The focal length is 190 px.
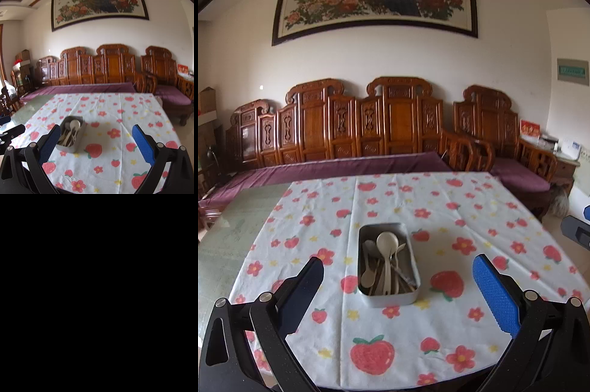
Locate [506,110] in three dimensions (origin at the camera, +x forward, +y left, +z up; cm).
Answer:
(135.8, -102.6, 80.8)

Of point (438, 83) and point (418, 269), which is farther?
point (438, 83)

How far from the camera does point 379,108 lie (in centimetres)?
132.9

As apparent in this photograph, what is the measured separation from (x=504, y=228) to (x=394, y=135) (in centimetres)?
110.9

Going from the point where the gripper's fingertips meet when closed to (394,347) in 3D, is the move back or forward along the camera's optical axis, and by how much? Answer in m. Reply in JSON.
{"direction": "forward", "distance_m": 0.120}

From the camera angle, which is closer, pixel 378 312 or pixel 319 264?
pixel 319 264

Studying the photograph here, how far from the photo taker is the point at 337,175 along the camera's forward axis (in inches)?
44.27

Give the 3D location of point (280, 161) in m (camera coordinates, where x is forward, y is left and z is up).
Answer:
(1.370, 0.977, 0.311)

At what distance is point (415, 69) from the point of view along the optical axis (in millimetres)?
1244

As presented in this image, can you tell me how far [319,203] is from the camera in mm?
653

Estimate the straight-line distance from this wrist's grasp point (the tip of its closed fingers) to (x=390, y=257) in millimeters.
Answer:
307

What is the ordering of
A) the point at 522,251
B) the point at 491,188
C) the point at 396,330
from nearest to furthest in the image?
the point at 396,330, the point at 522,251, the point at 491,188

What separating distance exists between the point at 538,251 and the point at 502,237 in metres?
0.134

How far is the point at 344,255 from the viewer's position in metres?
0.445

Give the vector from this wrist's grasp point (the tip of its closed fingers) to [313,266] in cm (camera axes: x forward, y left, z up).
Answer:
(-3.3, 5.0, 0.1)

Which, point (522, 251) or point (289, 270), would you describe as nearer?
point (289, 270)

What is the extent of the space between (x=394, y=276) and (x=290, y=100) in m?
1.558

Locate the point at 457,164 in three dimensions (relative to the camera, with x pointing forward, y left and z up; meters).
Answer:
(1.151, -0.410, 0.208)

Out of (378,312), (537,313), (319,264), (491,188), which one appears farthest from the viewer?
(491,188)

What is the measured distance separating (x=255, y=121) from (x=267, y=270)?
153.0 cm

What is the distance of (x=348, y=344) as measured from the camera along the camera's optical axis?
25.0 centimetres

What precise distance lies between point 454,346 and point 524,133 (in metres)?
1.907

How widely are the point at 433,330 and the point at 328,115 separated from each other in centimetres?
148.5

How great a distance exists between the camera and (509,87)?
129.8cm

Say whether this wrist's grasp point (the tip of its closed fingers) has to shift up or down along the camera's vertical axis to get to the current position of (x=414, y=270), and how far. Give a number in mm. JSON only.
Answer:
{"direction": "down", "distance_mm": 115}

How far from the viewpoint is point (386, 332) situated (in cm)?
27.6

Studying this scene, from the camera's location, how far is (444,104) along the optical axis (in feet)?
4.555
